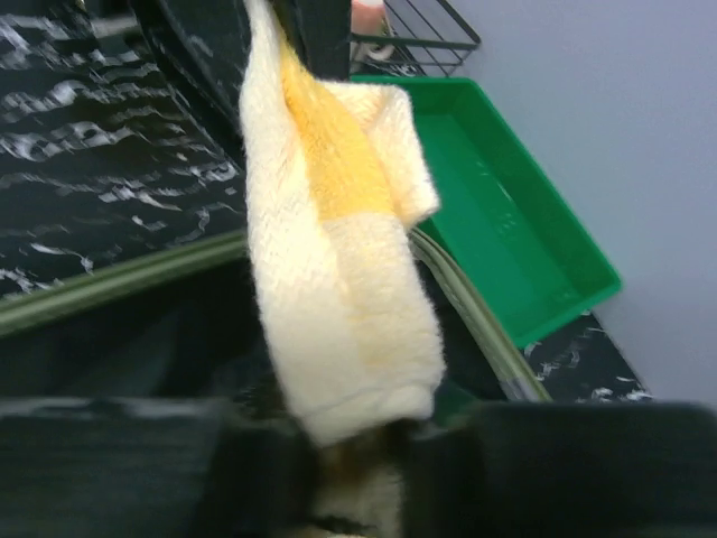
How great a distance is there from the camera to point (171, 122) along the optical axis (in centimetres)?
46.1

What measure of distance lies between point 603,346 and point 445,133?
374mm

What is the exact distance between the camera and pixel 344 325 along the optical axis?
72 mm

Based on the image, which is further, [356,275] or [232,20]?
[232,20]

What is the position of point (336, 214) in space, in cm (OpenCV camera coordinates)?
(-0.5, -1.0, 7.8)

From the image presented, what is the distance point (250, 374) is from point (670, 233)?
19.44 inches

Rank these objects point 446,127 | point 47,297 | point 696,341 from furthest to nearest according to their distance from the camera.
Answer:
point 446,127, point 696,341, point 47,297

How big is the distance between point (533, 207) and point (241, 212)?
40.7cm

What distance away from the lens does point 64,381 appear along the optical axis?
0.850 ft

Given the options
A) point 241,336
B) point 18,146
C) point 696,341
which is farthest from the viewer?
point 696,341

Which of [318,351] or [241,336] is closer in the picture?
[318,351]

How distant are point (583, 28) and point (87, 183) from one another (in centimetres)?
57.3

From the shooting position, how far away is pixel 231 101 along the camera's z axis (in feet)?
0.340

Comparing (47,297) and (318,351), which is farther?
(47,297)

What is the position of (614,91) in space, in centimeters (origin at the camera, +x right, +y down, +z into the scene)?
(29.9, -21.7, 51.7)

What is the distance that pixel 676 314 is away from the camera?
0.524 m

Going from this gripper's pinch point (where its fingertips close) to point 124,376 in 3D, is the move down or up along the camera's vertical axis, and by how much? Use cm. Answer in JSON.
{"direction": "down", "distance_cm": 4.7}

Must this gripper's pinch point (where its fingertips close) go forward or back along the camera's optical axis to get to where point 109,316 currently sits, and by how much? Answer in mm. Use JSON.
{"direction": "forward", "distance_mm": 102}

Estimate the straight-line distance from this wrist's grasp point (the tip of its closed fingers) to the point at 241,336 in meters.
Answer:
0.215

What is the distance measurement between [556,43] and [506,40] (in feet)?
0.248

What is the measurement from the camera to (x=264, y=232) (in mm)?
77

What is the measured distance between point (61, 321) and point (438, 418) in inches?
9.35

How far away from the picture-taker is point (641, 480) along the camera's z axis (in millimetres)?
30

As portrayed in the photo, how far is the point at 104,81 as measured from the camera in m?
0.450

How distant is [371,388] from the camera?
2.74 inches

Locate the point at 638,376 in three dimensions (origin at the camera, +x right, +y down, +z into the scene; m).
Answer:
(0.365, 0.136, 0.576)

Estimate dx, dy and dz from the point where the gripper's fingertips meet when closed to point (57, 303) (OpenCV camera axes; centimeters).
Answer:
(-15.5, -0.4, 7.3)
